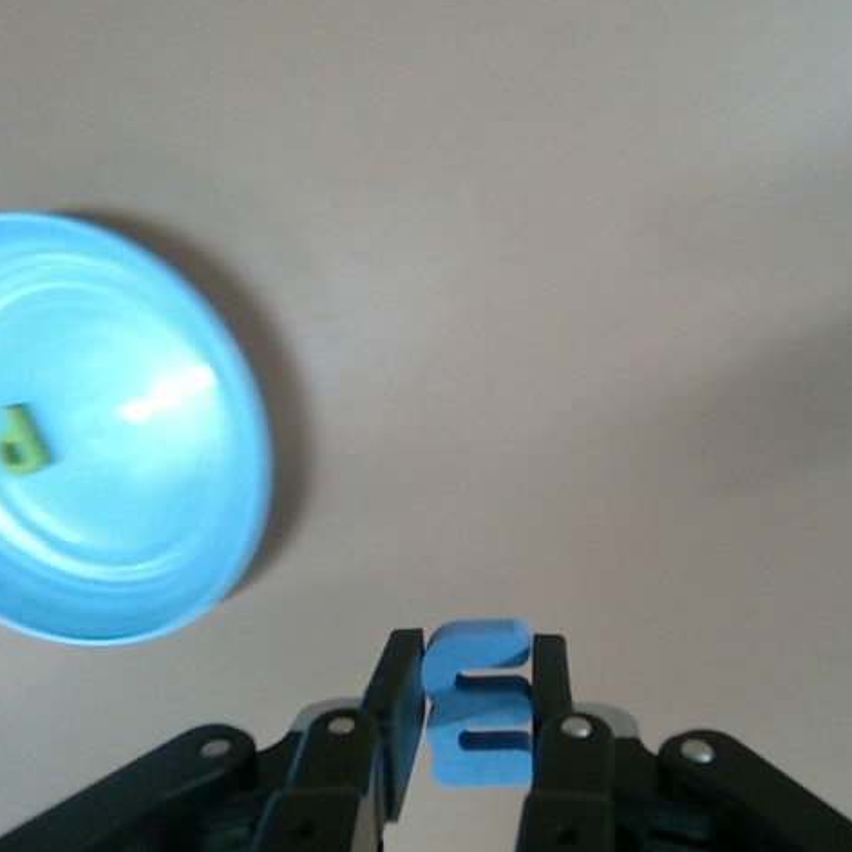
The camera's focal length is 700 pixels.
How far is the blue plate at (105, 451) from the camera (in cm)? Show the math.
True size ≈ 19.3 cm
Opposite edges: (103, 230), (103, 643)
Size in pixels = 643 − 230 = 413 px
Depth = focal length × true size ÷ size in pixels = 700 × 19.3 ÷ 413 = 32.7 cm
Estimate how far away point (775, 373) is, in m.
0.30
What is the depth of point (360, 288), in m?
0.30
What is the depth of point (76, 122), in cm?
30.2
